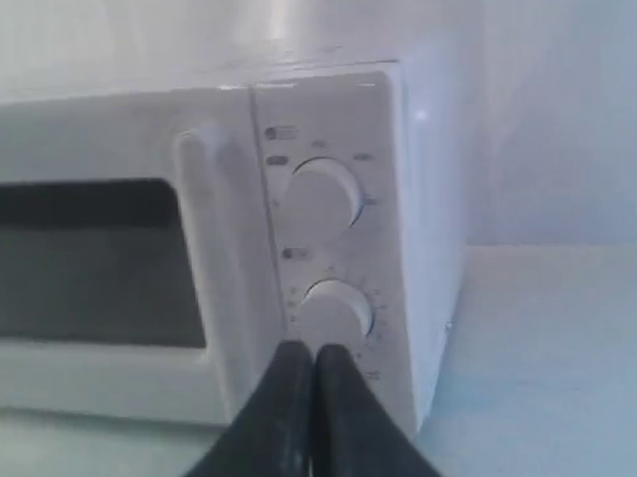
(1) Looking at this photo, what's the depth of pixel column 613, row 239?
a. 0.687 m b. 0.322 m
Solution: a
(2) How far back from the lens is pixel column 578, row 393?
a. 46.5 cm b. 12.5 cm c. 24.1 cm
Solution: a
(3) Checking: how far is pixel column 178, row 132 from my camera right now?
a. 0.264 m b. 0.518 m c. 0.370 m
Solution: c
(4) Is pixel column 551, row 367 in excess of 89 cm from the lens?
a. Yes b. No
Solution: b
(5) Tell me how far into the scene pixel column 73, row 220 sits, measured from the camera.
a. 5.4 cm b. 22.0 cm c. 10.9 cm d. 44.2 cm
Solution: d
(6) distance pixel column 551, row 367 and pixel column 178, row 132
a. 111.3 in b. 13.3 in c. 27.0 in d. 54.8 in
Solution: b
